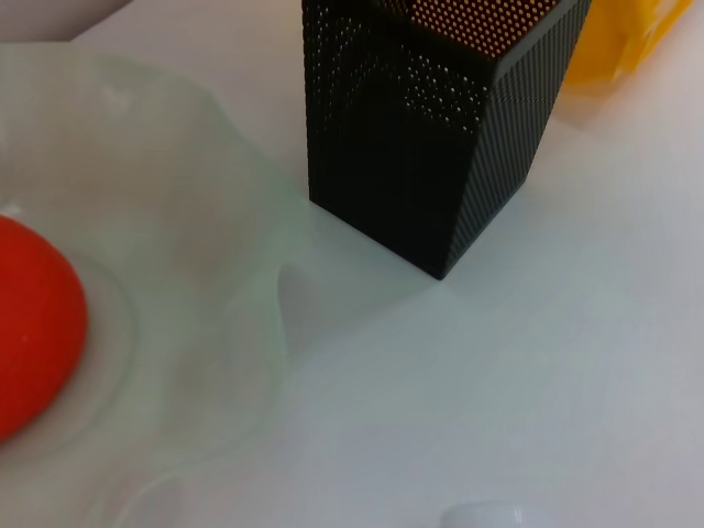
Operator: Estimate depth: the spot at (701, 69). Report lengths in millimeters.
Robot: Approx. 351 mm.
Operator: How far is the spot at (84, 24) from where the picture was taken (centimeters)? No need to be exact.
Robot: Approx. 37 cm.
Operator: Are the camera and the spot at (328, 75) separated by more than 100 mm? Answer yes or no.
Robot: Yes.
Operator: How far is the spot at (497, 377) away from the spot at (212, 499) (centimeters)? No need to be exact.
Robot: Approx. 11 cm.
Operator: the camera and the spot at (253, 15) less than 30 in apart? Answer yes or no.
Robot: Yes.
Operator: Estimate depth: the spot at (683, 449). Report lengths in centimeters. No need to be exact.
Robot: Approx. 24 cm.
